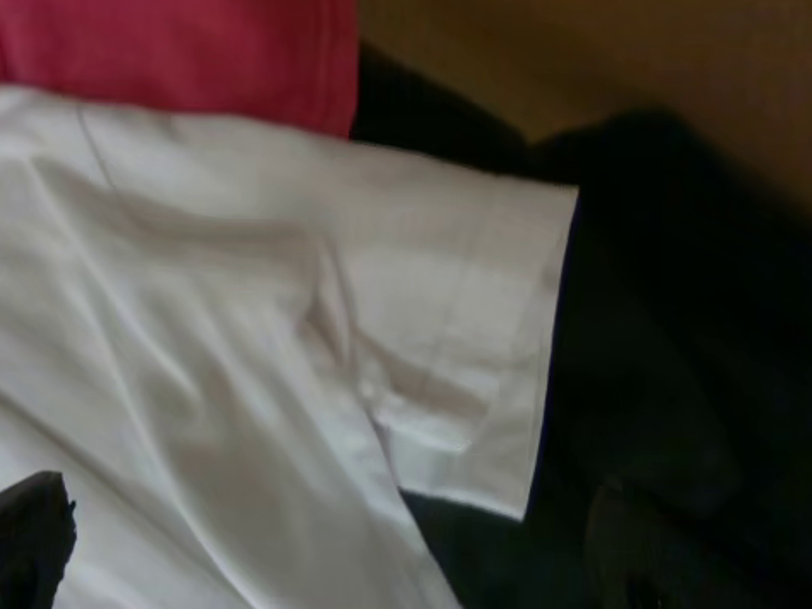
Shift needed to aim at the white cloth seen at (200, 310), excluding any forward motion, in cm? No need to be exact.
left 4 cm, up 0 cm
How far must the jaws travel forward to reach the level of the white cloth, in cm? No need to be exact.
8 cm
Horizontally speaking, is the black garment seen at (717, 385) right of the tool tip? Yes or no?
yes
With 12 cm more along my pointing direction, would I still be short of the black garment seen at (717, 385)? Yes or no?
no
